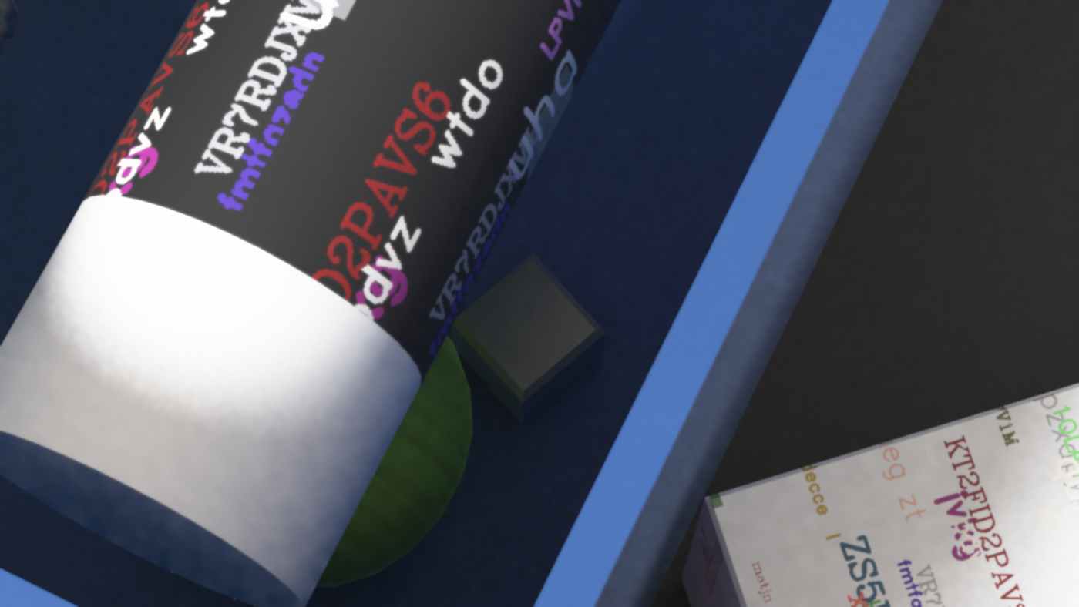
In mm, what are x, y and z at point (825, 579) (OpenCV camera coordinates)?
(46, 44, 465)

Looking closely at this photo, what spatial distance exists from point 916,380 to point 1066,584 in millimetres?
92

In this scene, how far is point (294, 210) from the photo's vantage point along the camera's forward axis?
0.43m

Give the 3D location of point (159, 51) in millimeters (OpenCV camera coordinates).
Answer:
(-74, -49, 565)

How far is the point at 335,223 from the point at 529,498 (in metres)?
0.12

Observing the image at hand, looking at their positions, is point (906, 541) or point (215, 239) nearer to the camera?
point (215, 239)

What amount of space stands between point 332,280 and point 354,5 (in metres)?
0.04

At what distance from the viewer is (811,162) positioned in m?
0.38

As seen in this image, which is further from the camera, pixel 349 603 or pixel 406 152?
pixel 349 603

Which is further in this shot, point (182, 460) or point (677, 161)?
point (677, 161)

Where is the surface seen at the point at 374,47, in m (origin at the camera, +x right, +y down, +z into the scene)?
(-0.025, -0.039, 0.437)

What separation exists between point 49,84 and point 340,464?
15.8cm

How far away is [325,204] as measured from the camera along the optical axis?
430mm

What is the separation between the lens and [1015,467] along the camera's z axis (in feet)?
1.54

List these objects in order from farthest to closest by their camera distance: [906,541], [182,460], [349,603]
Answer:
1. [349,603]
2. [906,541]
3. [182,460]

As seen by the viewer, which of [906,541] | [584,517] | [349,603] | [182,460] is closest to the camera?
[584,517]

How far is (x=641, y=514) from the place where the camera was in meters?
0.38

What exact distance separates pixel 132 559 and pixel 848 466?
0.472 ft

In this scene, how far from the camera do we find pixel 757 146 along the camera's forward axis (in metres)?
0.56

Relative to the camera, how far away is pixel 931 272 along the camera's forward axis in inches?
21.90

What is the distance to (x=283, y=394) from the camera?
42.5 cm

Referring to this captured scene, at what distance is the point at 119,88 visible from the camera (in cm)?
56.3

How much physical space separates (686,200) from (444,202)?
12.4 centimetres
